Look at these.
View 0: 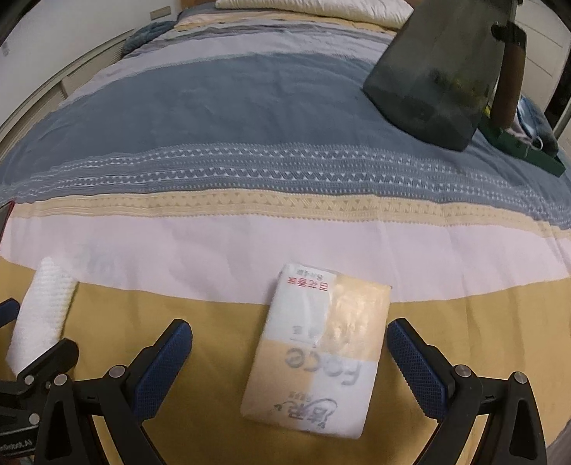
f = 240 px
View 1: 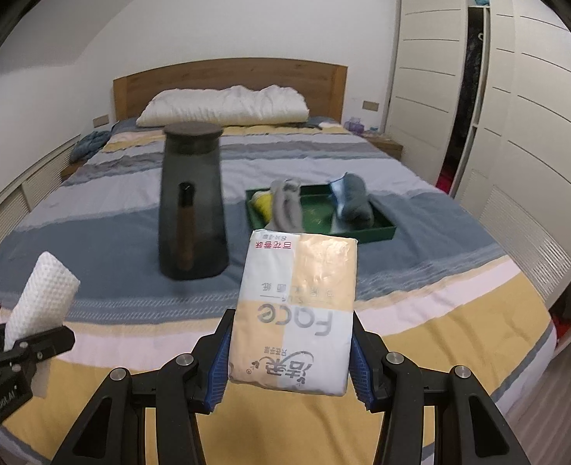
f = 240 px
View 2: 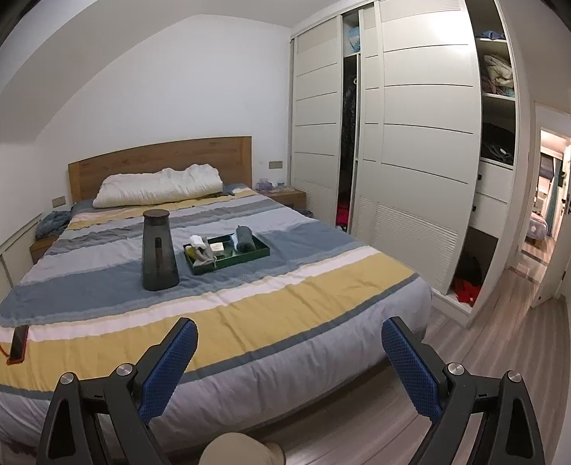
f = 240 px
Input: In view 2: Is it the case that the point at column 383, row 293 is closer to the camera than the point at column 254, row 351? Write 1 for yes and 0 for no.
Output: 0
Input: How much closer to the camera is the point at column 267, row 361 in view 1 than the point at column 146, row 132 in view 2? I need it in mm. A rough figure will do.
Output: 1657 millimetres
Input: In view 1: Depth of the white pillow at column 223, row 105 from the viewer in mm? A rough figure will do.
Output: 1277 millimetres
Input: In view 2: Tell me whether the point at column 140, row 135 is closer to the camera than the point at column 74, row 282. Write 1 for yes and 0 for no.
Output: 0
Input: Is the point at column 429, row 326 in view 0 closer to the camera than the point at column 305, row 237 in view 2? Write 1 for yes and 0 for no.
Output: 1
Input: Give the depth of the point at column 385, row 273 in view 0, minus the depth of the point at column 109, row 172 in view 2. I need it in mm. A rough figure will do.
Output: -1544 millimetres
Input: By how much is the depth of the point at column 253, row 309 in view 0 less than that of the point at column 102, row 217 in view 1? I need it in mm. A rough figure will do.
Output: 372 millimetres
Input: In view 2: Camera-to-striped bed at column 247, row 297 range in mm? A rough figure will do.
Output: 655 millimetres
